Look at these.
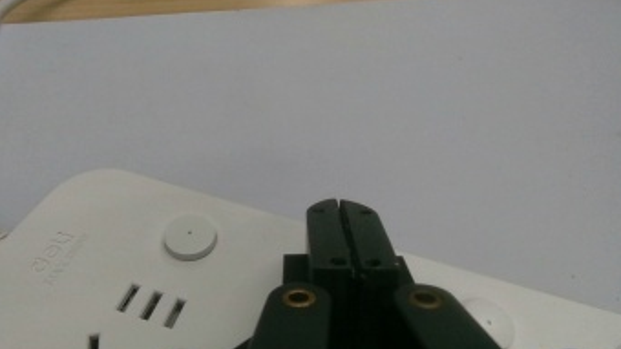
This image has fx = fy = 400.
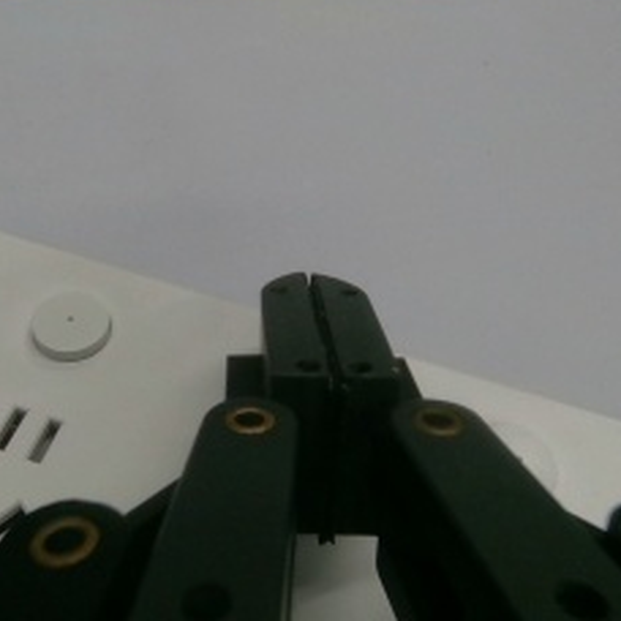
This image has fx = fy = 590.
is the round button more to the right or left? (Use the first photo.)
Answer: Left.
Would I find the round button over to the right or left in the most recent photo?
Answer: Left.
